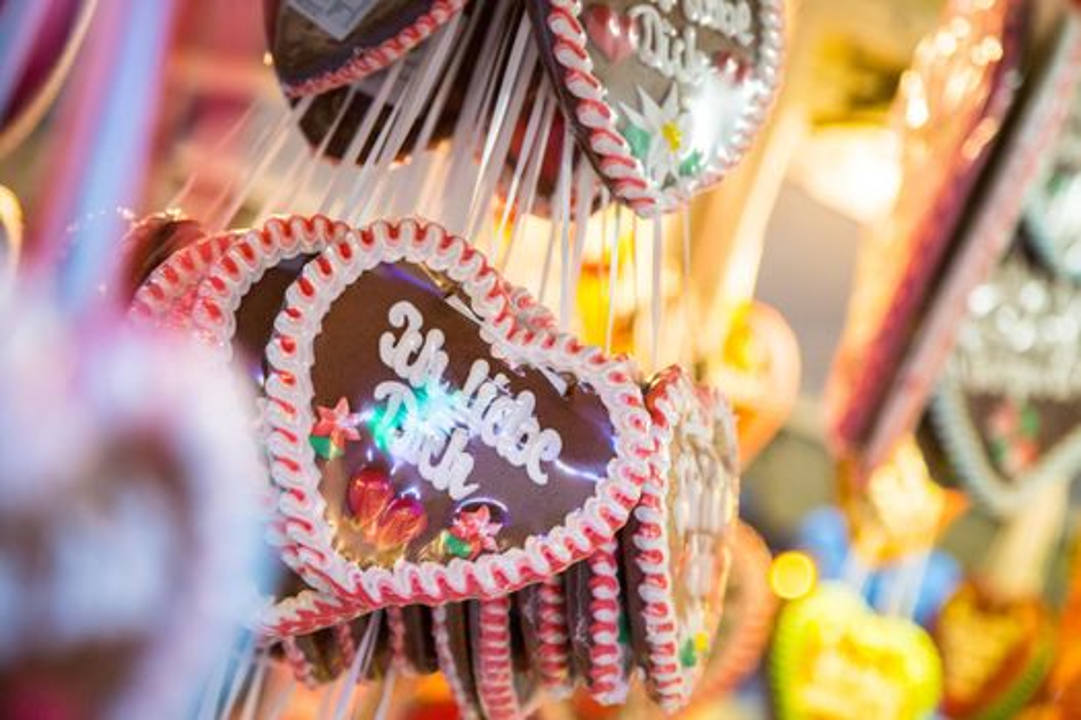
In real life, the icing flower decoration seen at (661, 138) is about 0.037 m long.
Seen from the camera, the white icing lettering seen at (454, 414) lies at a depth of 0.748 m.
